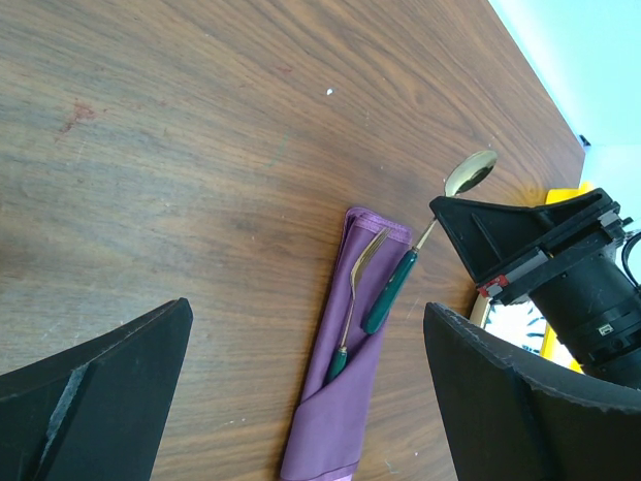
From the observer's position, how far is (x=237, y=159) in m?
0.265

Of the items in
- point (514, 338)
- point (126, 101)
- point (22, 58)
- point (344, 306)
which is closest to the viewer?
point (22, 58)

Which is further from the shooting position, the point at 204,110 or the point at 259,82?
the point at 259,82

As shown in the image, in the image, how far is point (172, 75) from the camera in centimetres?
22.9

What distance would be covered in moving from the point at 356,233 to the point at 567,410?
0.882ft

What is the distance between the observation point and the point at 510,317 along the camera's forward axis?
1.864ft

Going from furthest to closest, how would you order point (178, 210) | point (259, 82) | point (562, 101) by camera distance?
1. point (562, 101)
2. point (259, 82)
3. point (178, 210)

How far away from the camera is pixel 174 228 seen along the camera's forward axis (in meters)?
0.242

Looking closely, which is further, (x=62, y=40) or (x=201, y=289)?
(x=201, y=289)

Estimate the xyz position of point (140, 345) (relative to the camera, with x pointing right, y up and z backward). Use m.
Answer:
(-0.049, -0.028, -0.109)

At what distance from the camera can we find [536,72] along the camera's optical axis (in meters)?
0.592

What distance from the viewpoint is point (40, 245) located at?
7.74 inches

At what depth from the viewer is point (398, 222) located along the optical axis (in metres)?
0.396

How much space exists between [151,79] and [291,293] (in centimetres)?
17.3

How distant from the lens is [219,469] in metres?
0.287

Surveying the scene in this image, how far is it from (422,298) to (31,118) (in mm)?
379

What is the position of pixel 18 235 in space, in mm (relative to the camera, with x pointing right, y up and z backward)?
(-142, 2, -190)

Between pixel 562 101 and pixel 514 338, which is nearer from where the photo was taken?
pixel 514 338

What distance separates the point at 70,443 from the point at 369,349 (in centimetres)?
29.8

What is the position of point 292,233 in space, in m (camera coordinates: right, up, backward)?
(-0.021, 0.005, -0.305)

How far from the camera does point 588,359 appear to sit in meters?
0.247

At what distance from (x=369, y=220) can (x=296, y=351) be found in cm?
12.2

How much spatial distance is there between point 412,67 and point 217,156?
225 mm
